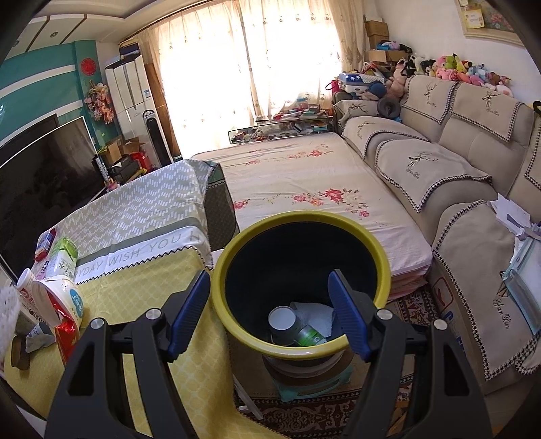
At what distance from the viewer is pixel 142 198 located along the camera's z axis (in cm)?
41.2

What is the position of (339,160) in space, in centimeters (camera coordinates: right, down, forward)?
(57.9, -49.5, 157.7)

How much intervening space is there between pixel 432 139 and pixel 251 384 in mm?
1919

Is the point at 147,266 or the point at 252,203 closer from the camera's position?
the point at 147,266

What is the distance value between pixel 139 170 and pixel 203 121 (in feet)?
3.787

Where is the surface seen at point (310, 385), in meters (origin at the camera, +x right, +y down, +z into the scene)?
(0.101, 0.399, 0.379)

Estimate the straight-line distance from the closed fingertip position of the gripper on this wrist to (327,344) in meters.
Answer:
0.110

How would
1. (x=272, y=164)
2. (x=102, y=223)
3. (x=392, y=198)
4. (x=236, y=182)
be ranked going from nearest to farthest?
(x=102, y=223) → (x=392, y=198) → (x=236, y=182) → (x=272, y=164)

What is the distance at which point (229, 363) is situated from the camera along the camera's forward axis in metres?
0.183

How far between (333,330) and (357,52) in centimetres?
298.2

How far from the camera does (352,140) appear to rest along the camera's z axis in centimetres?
159.1

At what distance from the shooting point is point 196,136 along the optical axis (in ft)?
8.742

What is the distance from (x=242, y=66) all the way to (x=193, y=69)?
67.5 cm

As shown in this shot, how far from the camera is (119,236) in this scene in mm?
309

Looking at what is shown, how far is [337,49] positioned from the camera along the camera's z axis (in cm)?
186.1

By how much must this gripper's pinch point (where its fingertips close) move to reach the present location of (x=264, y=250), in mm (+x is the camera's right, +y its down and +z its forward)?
(-8, 13, 218)

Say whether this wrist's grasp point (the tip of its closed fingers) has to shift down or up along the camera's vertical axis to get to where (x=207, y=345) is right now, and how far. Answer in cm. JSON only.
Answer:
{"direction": "down", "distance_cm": 8.7}

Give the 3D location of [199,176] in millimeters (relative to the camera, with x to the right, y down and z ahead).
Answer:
(-176, -115, 503)

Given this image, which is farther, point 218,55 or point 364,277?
point 218,55

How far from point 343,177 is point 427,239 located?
741 mm

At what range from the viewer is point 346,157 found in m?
1.610

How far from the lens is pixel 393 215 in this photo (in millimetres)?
953

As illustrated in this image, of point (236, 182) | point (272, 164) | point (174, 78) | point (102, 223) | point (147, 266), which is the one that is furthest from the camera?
point (174, 78)

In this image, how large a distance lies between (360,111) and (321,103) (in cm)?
86.7

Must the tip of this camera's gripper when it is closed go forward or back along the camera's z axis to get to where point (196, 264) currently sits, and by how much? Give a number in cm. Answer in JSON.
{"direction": "forward", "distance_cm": 11.4}

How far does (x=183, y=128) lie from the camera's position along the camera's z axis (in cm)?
257.9

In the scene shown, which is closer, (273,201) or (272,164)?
(273,201)
